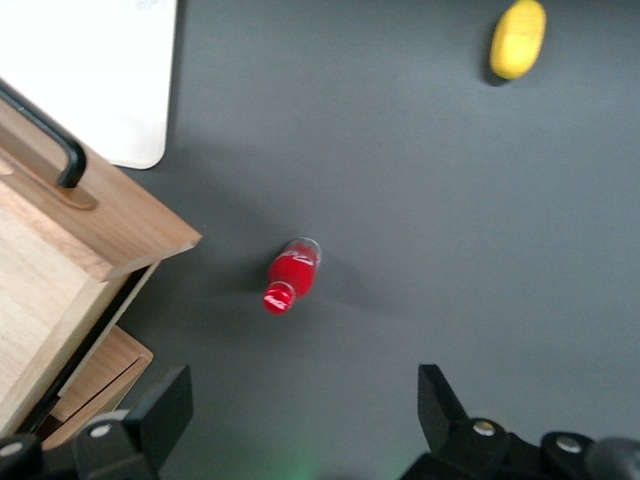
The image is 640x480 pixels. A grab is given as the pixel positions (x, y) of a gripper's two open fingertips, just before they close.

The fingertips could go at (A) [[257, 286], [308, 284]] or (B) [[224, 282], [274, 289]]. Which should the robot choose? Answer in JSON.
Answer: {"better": "A", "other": "finger_hits_object"}

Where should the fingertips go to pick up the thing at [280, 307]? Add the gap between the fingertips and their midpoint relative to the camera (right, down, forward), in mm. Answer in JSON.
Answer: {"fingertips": [[260, 281], [304, 301]], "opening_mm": 50, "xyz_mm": [-44, 53, 403]}

